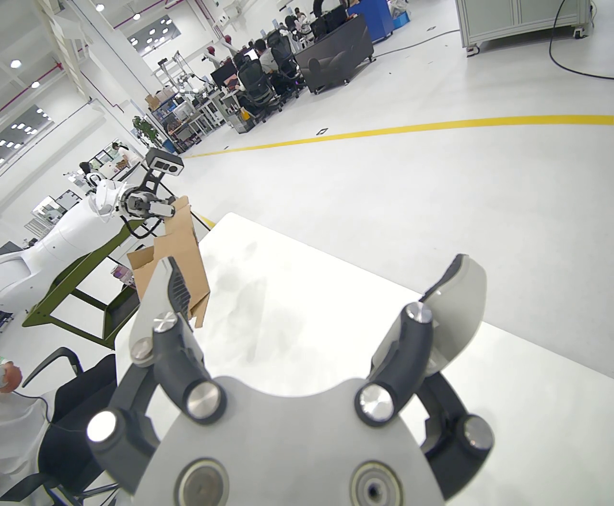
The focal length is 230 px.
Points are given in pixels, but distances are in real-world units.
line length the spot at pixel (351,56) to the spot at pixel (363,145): 6.4 feet
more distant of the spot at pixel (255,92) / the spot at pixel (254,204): the spot at pixel (255,92)
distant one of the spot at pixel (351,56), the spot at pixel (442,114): the spot at pixel (351,56)
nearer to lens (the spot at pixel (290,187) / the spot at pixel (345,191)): the spot at pixel (345,191)
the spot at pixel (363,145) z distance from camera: 6.6 feet
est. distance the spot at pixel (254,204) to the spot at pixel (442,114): 5.9 feet
